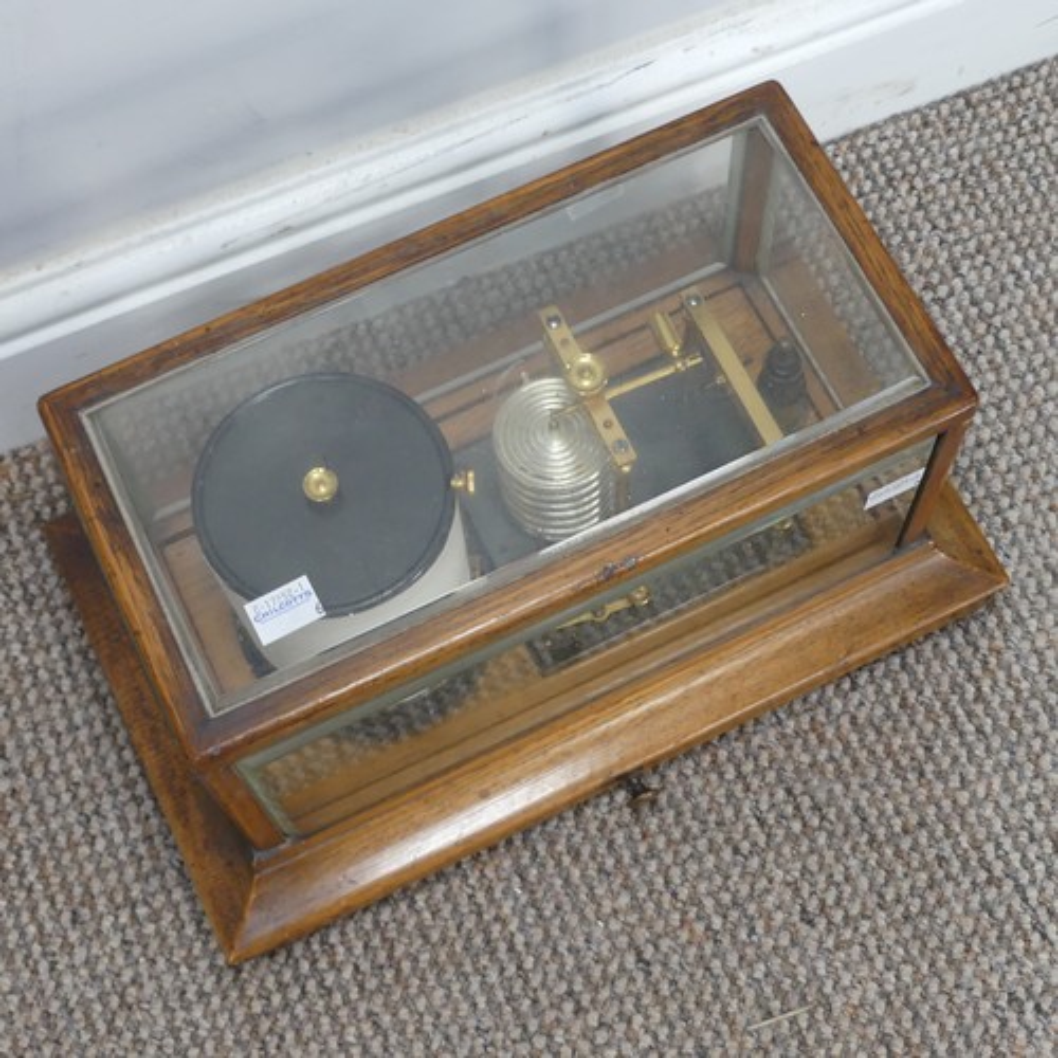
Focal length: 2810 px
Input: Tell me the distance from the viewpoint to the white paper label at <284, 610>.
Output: 98.8 cm
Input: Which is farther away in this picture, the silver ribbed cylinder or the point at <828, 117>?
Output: the point at <828, 117>
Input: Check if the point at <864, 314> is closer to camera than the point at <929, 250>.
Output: yes
